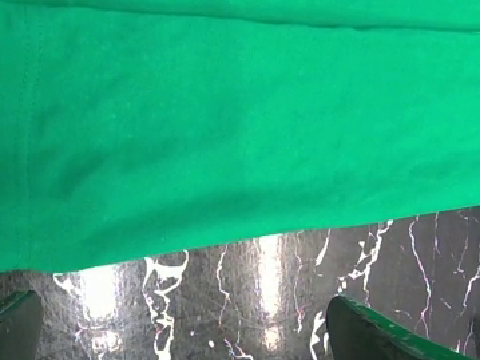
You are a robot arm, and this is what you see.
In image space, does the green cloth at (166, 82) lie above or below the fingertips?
Above

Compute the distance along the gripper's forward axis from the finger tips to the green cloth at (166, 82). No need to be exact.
15 cm

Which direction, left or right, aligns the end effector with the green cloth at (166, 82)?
Left

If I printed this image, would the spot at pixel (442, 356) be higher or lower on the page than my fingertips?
Lower

